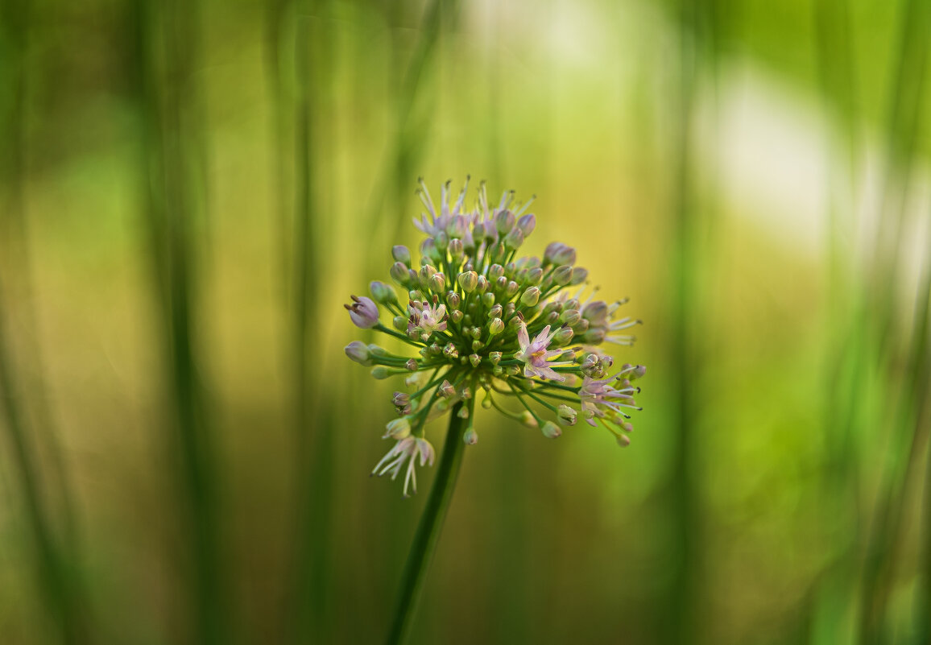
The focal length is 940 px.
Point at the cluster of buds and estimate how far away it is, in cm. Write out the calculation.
Pixel: (494, 332)
Opposite edges: (374, 284), (639, 390)
Apparent size = sqrt((639 - 374)^2 + (390 - 284)^2) = 285 px
Actual size ≈ 4.0 cm
Depth = focal length * actual size / apparent size = 940 * 4.0 / 285 = 13.2 cm
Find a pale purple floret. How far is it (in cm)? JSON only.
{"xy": [604, 398], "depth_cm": 12.9}
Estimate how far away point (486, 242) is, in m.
0.14
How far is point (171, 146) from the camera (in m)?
0.17
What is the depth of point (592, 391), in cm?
12.5
